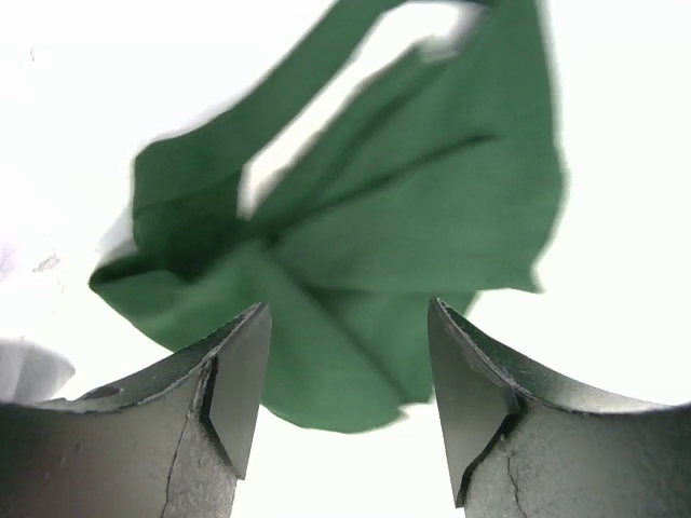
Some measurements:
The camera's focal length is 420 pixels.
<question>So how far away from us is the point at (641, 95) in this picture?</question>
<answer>42.1 cm</answer>
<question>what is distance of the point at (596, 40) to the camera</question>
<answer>35.7 cm</answer>
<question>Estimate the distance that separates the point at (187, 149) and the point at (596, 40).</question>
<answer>35.2 cm</answer>
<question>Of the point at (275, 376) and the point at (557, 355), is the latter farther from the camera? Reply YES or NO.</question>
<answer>YES</answer>
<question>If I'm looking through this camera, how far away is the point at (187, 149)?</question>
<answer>21.0 cm</answer>
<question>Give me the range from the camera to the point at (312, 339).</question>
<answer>27.3 cm</answer>
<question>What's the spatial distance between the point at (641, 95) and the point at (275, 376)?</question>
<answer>44.3 cm</answer>
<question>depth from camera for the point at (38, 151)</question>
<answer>17.8 cm</answer>
